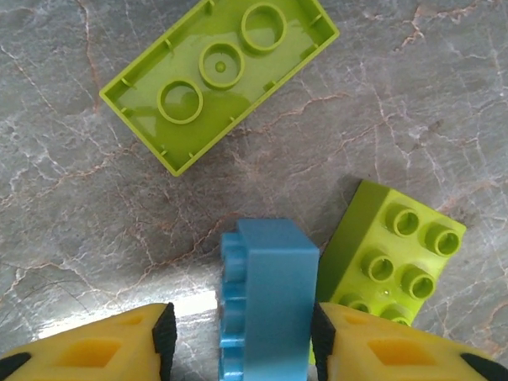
Would a right-to-left scan of this photo reach the light blue brick located at (272, 298) before the studded green brick located at (390, 255)?
A: yes
B: no
B

If a plan requires the studded green brick located at (390, 255) to be left of the gripper in the camera view, is that requirement met?
A: yes
B: no
B

